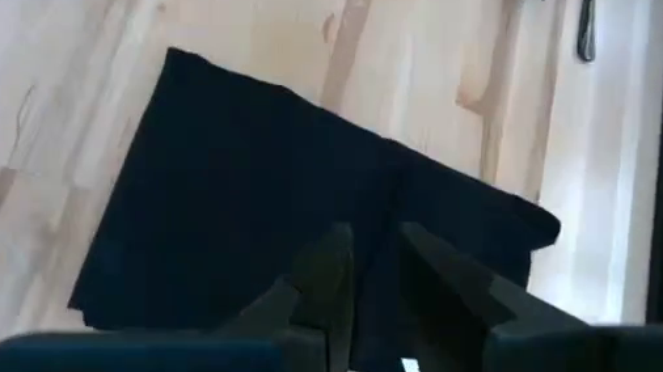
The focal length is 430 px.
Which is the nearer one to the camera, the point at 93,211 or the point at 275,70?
the point at 93,211

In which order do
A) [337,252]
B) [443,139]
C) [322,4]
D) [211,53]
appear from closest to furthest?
[337,252] < [211,53] < [322,4] < [443,139]

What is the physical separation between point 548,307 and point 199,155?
0.512ft

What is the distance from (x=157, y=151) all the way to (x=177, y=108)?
0.069 ft

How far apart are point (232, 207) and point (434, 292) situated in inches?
5.20

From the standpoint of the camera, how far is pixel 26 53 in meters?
0.163

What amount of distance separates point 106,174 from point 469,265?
0.501 ft

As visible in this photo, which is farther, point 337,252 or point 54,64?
point 54,64

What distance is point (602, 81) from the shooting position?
33.5cm

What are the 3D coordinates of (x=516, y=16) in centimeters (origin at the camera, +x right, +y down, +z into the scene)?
(12.9, -11.8, 29.3)

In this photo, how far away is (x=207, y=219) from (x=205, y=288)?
30 millimetres

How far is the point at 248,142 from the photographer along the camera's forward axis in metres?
0.197

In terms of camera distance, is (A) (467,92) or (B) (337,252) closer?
(B) (337,252)

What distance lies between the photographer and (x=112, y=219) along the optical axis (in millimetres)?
172

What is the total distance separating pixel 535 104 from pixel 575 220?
3.57 inches

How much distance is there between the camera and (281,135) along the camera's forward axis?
204mm

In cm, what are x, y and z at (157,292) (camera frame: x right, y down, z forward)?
(-7.2, 4.4, 17.7)

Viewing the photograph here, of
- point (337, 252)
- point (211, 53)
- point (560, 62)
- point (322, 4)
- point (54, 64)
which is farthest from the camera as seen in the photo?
point (560, 62)

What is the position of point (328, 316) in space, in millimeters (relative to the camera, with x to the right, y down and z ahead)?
(0, 19, 62)

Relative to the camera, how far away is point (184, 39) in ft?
0.627

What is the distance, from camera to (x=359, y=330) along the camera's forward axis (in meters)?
0.219

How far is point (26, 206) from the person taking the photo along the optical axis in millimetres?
161

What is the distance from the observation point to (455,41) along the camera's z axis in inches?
10.45
